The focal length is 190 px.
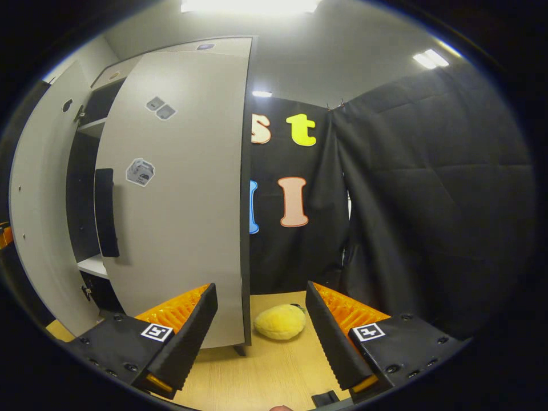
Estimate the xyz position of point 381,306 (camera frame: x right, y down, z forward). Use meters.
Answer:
(0.528, 0.537, 0.628)

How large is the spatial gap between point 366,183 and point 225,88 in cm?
85.1

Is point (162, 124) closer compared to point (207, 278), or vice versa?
point (162, 124)

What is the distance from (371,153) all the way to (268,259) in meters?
0.855

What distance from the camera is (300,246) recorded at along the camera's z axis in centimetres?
102.4

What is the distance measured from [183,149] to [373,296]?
3.282 feet

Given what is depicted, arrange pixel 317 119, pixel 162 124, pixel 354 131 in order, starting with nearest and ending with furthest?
pixel 162 124 < pixel 354 131 < pixel 317 119

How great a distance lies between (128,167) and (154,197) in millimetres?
68

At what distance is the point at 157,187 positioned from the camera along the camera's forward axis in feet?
0.726

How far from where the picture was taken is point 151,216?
22.0cm

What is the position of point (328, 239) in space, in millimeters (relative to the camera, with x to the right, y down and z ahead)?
(323, 224, 1021)

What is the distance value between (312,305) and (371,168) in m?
0.897

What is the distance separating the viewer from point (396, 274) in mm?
615

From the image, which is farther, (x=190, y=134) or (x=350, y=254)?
(x=350, y=254)

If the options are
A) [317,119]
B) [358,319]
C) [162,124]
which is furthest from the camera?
[317,119]

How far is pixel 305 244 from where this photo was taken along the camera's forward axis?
1.023 m

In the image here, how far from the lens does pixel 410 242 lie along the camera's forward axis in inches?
23.00

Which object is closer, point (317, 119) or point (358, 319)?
point (358, 319)

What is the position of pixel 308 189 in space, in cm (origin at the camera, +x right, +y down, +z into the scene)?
(20.4, -10.5, 105.4)

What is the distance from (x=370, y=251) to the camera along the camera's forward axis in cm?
80.3

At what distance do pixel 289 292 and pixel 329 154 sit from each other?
0.993 m

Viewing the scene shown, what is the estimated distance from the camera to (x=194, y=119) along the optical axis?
236mm

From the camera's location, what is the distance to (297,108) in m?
1.084
